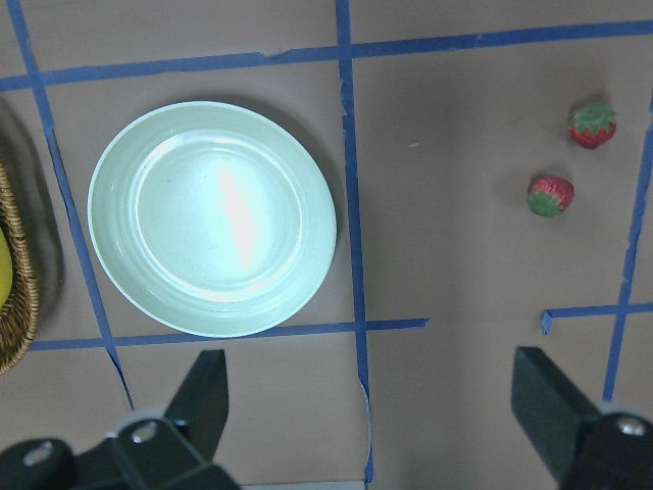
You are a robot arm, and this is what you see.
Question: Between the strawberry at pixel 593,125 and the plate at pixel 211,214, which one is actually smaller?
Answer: The strawberry

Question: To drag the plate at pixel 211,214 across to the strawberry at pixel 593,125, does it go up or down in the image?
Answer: Up

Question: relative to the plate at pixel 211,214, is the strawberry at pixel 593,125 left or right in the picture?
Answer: Right

